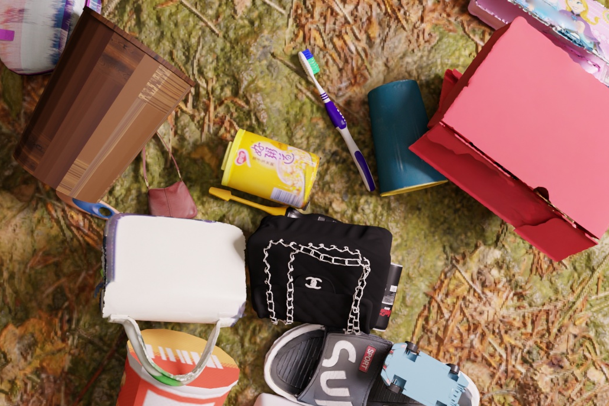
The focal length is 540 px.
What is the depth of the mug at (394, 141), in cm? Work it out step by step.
Edges: (386, 83), (414, 190)
Actual span ~ 12.8 cm
Span in the image = sqrt((414 - 386)**2 + (190 - 83)**2) = 111 px
Distance from the camera = focal length * actual span / span in the image = 540 * 12.8 / 111 = 62.3 cm
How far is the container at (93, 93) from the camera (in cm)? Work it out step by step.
Edges: (141, 43), (45, 184)
Actual span ~ 18.2 cm
Span in the image = sqrt((141 - 45)**2 + (184 - 43)**2) = 171 px
Distance from the camera = focal length * actual span / span in the image = 540 * 18.2 / 171 = 57.5 cm
